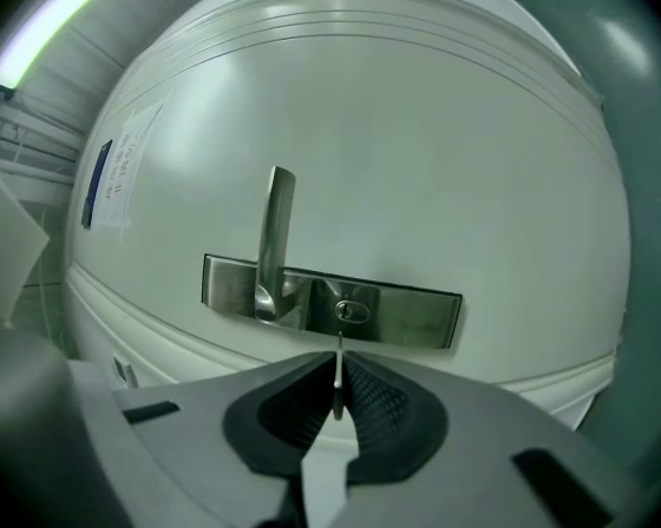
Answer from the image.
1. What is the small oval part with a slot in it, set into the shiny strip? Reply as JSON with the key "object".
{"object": "keyhole"}
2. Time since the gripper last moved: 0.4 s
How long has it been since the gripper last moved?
0.4 s
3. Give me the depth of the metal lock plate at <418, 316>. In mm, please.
181
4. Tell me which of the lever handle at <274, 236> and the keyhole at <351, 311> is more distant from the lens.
keyhole
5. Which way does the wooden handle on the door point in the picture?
The handle is metal, not wood, and it points upward in the picture.
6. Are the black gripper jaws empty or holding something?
Holding something
